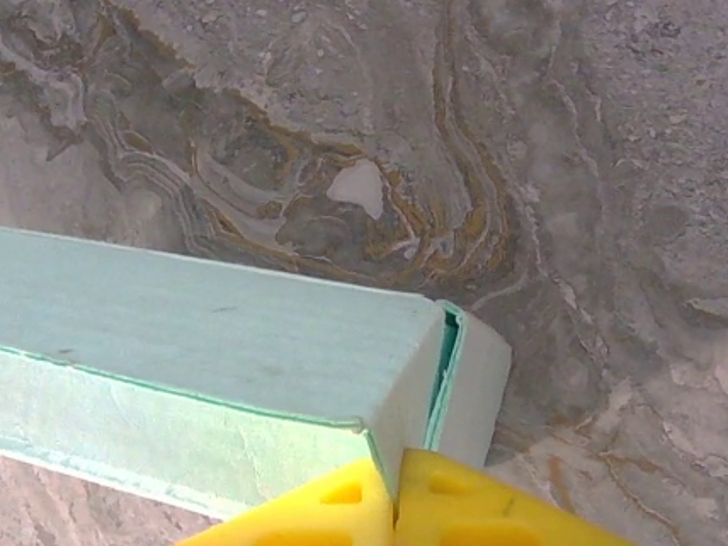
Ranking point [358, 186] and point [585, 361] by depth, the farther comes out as point [358, 186].
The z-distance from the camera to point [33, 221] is 268 mm.
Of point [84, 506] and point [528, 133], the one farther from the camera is point [84, 506].
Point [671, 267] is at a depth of 191 mm.
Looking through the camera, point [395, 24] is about 230 mm away.
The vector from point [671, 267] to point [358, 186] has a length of 102 mm.
